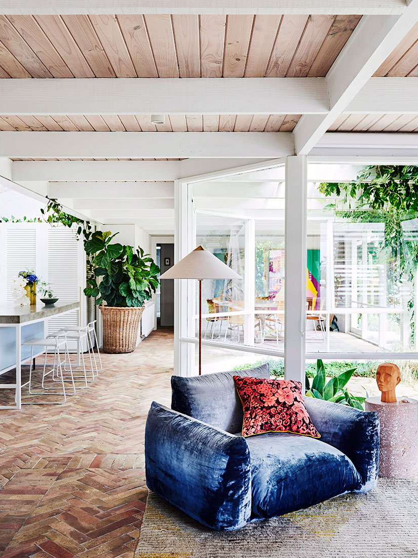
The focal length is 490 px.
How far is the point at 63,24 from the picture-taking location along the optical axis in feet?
6.73

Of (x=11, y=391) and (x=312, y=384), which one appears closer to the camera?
(x=312, y=384)

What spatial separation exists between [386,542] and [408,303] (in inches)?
72.8

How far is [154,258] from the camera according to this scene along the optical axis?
39.1 feet

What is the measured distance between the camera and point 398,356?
3751 millimetres

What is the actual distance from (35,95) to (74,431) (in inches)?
109

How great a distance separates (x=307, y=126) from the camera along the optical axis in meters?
3.20

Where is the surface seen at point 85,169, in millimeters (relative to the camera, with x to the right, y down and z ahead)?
(-1180, -1046, 4671)

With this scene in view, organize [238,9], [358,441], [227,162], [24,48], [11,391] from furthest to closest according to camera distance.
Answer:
[11,391] > [227,162] > [358,441] > [24,48] > [238,9]

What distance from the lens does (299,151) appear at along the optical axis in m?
3.62

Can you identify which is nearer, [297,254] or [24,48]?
[24,48]

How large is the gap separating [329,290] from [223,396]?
131 centimetres

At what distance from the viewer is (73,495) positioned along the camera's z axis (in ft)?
9.62

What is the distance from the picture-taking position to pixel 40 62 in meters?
2.45

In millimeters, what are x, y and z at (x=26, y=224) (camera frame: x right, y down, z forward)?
(-2916, -865, 7758)

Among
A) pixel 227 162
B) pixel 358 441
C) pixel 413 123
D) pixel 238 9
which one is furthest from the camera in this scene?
pixel 227 162

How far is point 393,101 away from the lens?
2683 millimetres

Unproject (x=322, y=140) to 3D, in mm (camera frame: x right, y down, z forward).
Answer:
(861, -1052, 3703)

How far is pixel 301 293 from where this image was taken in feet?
12.3

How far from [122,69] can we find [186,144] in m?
1.21

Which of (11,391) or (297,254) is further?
(11,391)

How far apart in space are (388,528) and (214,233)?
2.60 meters

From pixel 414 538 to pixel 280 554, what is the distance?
718 millimetres
